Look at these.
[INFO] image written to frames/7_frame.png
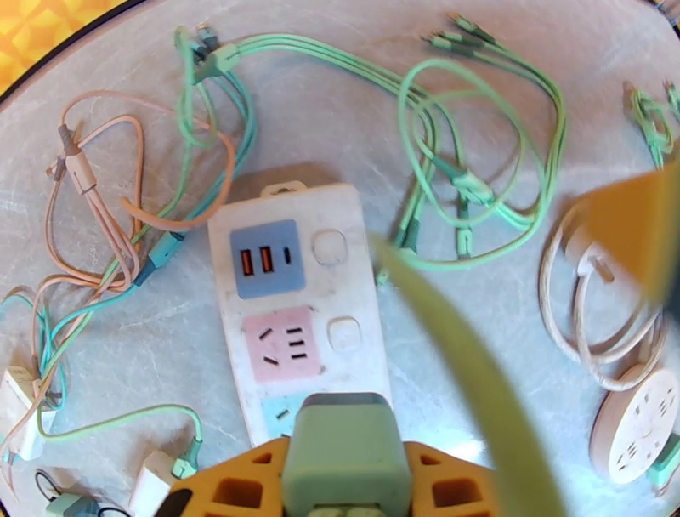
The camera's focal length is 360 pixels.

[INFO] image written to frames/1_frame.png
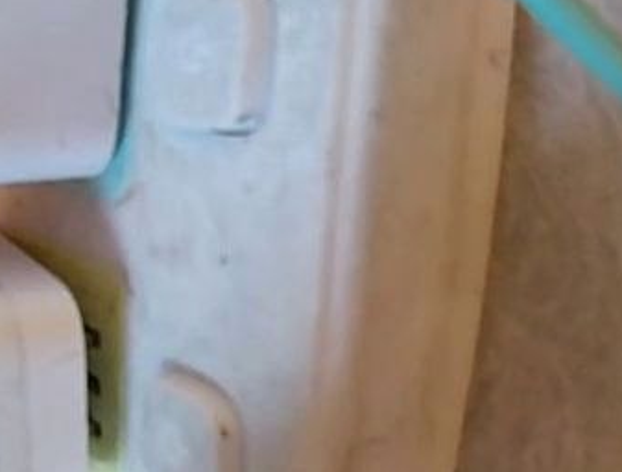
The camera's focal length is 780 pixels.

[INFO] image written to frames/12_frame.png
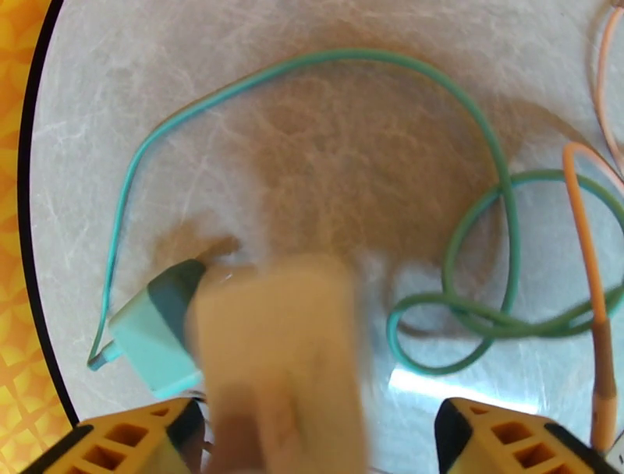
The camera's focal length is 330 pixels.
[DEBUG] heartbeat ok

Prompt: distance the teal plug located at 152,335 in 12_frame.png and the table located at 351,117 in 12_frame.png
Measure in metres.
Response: Approximately 0.10m

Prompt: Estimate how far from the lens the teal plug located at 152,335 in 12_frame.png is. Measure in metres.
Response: Approximately 0.11m

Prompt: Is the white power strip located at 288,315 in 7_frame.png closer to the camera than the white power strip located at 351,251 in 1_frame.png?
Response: No

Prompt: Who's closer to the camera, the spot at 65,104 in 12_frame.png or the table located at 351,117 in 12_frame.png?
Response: The table located at 351,117 in 12_frame.png

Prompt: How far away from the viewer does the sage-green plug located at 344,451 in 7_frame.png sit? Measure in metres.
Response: Approximately 0.06m

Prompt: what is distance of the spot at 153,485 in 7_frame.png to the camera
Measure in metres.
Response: Approximately 0.17m

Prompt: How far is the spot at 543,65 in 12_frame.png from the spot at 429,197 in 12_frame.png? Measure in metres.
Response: Approximately 0.06m

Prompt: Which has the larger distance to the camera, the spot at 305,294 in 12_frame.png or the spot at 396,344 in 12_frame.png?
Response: The spot at 396,344 in 12_frame.png

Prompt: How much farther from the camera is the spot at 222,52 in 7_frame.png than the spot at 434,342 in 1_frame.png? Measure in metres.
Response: 0.07m

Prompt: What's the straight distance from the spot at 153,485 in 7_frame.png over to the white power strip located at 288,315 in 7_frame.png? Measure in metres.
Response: Approximately 0.15m

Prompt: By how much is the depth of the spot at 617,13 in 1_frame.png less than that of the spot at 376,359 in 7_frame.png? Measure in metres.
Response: 0.10m

